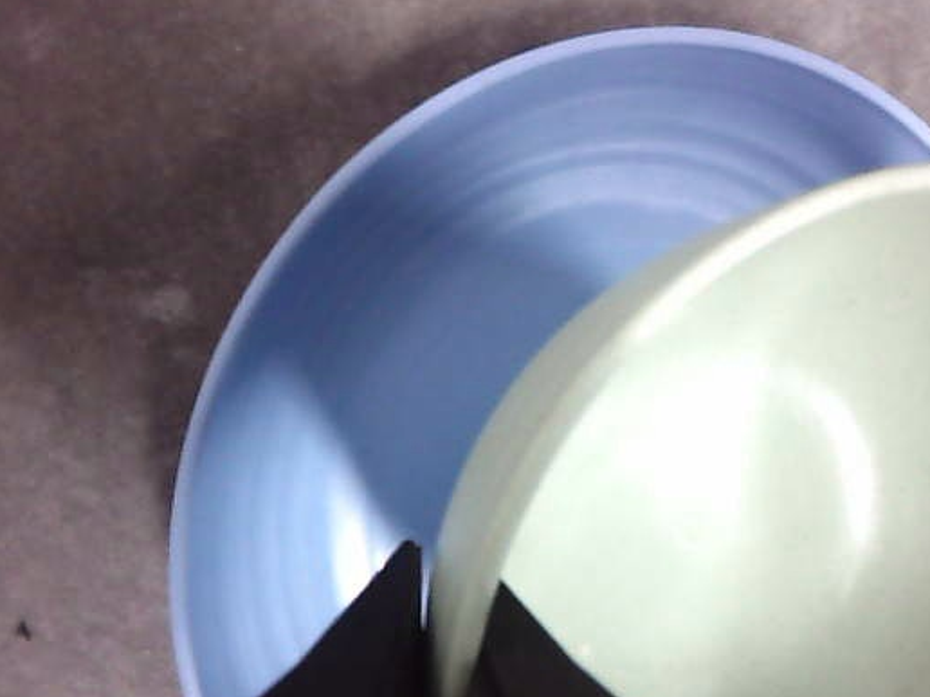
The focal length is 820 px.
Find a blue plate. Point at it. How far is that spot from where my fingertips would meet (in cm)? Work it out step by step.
Where the fingertips would meet: pixel (443, 564), depth ≈ 12.3 cm
Blue plate: pixel (597, 150), depth ≈ 17.1 cm
Forward = object depth - fingertip depth = 17.1 - 12.3 = 4.8 cm
Right of the fingertips ≈ 3.2 cm
Down from the fingertips ≈ -7.5 cm
Distance = sqrt(forward^2 + right^2 + down^2) = sqrt(4.8^2 + 3.2^2 + (-7.5)^2) = 9.5 cm
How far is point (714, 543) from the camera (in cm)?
15.1
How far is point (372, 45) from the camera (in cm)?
16.8
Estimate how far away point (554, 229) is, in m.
0.17
